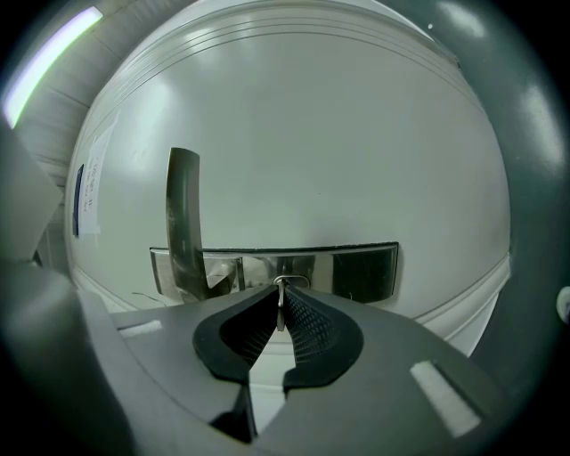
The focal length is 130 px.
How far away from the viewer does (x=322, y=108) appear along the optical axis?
12.2 centimetres

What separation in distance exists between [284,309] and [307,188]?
11.3 cm

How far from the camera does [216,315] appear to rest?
5.7 cm

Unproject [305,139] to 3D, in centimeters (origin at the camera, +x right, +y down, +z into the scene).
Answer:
(2.2, -8.9, 12.6)

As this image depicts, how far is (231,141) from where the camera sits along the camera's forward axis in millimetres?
129

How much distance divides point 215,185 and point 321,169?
0.11 m

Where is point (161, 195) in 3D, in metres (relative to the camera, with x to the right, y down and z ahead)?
(-0.152, -0.035, 0.129)

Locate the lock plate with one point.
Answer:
(356, 272)

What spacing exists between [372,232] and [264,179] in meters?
0.13

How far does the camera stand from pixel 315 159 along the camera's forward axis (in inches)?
5.06

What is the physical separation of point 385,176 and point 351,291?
0.455ft

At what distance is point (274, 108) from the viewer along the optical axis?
0.400 ft

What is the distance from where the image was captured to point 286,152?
5.05 inches

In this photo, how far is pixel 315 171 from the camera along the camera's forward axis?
130 millimetres

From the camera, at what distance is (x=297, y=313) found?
8.5 cm

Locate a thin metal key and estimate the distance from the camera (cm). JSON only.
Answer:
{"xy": [280, 321], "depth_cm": 9.8}
